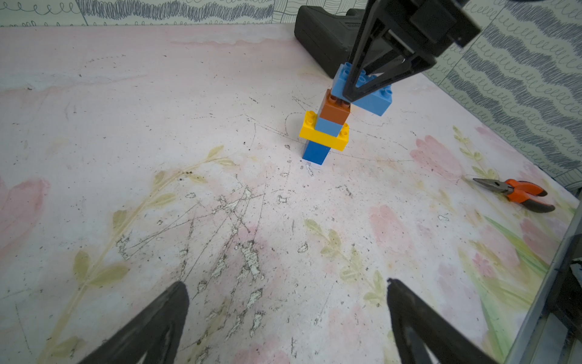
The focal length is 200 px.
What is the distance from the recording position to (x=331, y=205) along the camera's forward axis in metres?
0.280

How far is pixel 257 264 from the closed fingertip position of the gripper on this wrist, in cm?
13.3

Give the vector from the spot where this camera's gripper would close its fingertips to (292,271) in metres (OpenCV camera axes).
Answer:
(0.006, 0.047, 0.127)

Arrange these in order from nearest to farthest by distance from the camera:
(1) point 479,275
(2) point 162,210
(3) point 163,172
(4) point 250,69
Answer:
(2) point 162,210 < (3) point 163,172 < (1) point 479,275 < (4) point 250,69

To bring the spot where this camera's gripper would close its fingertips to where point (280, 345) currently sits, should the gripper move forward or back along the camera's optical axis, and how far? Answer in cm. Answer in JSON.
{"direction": "forward", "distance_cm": 9.2}

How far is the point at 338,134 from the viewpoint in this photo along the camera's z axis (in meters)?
0.260

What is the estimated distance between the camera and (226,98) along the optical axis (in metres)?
0.347

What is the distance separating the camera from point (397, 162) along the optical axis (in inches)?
14.05

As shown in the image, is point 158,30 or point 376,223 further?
point 158,30

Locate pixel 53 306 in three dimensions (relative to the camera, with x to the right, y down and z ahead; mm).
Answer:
(-192, 100, 167)

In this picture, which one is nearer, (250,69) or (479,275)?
(479,275)

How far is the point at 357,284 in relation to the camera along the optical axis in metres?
0.231

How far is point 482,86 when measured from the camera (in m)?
0.553

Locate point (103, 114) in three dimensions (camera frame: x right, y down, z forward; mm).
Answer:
(-249, -79, 276)

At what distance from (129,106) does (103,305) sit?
0.786 feet

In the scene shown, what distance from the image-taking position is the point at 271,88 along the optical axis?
388mm

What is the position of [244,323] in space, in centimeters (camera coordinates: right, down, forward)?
(-4.0, 12.8, 18.9)

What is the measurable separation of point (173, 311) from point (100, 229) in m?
0.183

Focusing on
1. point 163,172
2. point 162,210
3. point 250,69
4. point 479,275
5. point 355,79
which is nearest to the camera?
point 355,79

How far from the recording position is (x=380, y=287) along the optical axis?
23.5 cm

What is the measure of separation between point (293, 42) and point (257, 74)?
0.593 ft

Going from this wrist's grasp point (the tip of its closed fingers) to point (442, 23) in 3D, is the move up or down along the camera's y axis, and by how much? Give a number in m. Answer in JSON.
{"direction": "up", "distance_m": 0.152}

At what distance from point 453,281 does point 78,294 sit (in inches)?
15.76

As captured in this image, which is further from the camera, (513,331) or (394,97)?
(394,97)

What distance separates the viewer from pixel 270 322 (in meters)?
0.194

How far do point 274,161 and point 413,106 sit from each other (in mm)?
382

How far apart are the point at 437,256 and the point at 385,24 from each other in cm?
27.1
